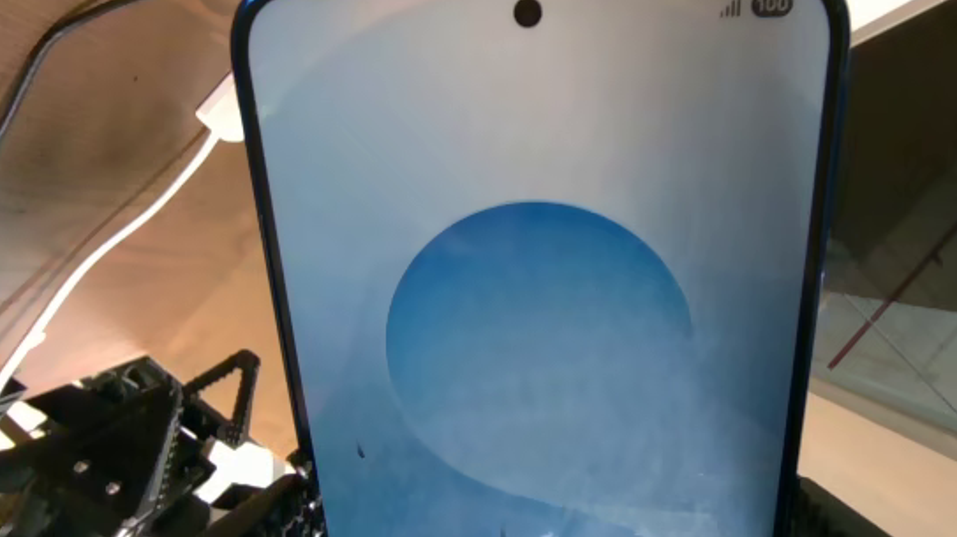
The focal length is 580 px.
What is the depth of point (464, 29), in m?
0.070
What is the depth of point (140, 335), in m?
0.744
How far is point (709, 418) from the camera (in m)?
0.084
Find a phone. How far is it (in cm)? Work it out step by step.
Position in the image: (541, 152)
Edge pixels: (275, 304), (815, 304)
Size in the image = 815 - 275 = 540 px
Physical size: about 7.6 cm
Distance from the camera = focal length * physical size / size in the image = 580 * 7.6 / 540 = 8.2 cm
